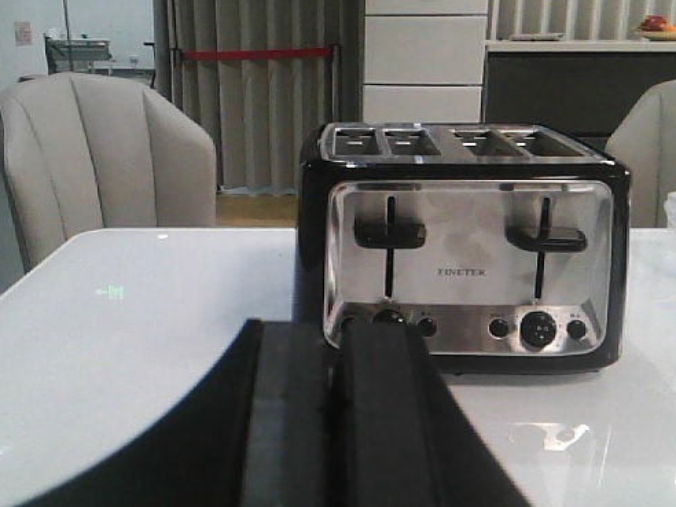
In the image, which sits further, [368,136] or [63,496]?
[368,136]

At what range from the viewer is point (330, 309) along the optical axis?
0.53 meters

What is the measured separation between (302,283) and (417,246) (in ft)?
0.31

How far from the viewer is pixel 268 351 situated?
0.11 metres

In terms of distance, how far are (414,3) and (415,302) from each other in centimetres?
295.5

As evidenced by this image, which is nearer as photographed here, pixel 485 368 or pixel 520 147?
pixel 485 368

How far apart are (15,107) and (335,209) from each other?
114.7cm

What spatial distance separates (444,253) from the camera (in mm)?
518

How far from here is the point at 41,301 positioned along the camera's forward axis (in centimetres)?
70.0

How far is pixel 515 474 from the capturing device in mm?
436

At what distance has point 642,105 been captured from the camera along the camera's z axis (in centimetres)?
166.3

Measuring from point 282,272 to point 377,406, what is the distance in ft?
2.27

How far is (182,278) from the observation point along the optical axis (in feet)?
2.52

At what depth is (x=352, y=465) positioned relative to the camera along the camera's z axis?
0.265ft

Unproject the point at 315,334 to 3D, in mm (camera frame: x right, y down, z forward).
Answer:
(-4, 14, 114)

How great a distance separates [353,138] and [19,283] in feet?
1.34

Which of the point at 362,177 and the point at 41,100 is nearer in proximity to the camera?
the point at 362,177

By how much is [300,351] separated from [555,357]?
0.46 metres

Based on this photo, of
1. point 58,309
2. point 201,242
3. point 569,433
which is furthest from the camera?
point 201,242

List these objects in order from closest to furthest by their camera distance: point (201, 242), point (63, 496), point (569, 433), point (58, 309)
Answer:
point (63, 496)
point (569, 433)
point (58, 309)
point (201, 242)

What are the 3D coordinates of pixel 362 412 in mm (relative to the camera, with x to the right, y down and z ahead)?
(3, 21, 90)

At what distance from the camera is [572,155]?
1.808 feet

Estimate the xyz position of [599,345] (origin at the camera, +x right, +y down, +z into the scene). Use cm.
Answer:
(20.3, 7.1, 53.2)
